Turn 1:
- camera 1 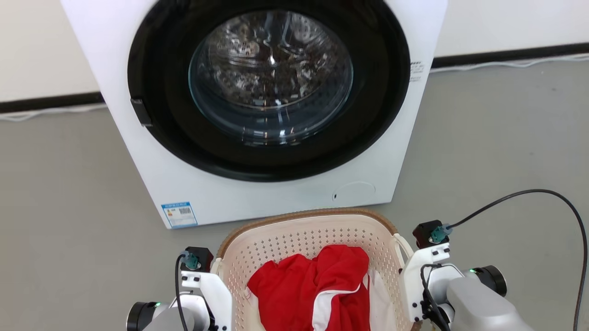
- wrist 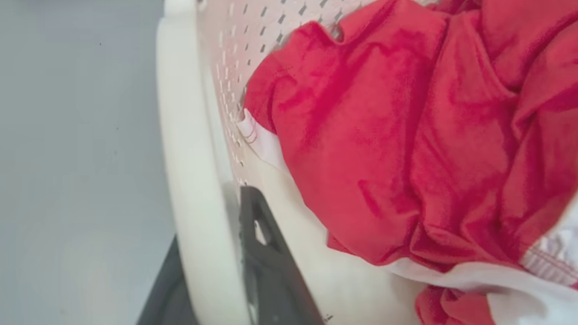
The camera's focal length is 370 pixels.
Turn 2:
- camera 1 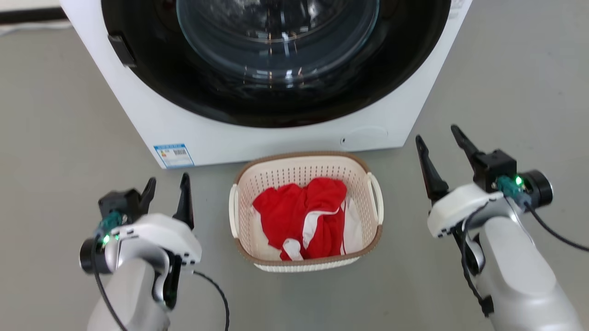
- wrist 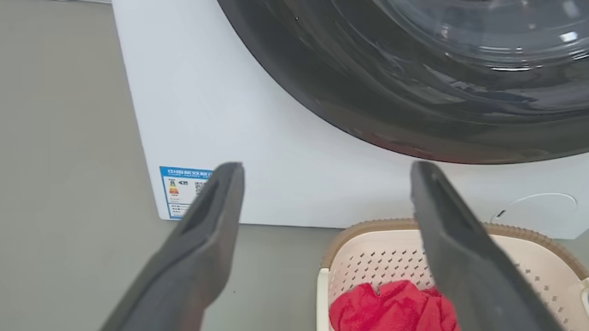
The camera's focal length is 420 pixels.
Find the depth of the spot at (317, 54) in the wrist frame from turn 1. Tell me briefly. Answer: Approximately 19.4 cm.
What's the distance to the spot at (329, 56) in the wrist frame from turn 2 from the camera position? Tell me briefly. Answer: Roughly 36.0 cm.
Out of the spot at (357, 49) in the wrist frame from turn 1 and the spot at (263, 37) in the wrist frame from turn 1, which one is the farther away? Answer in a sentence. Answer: I think the spot at (357, 49) in the wrist frame from turn 1.
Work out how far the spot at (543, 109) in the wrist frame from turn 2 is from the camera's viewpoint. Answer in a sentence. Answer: I'd say 38.3 cm.
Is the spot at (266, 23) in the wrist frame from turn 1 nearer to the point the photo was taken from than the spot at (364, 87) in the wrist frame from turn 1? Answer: Yes
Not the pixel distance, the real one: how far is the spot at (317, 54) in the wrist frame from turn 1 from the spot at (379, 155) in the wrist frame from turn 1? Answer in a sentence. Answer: It comes to 6.1 cm.
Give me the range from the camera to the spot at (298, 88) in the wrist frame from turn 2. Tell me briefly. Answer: 37.6 cm, roughly.
